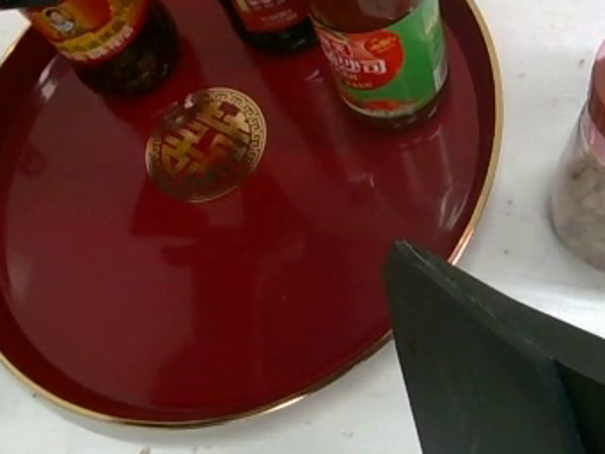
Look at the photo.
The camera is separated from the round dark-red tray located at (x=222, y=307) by 0.334 m.
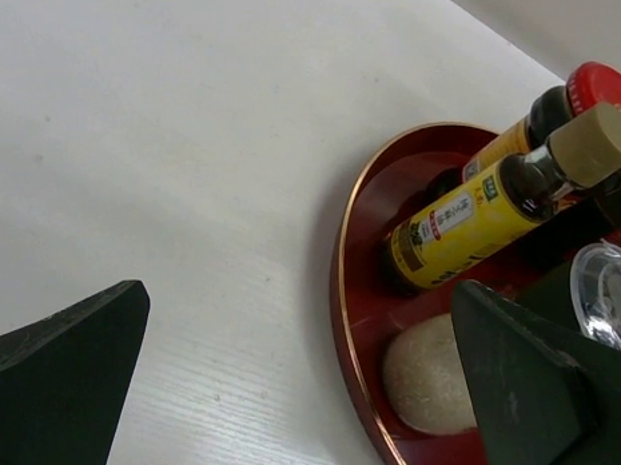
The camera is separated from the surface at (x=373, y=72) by 0.408 m.
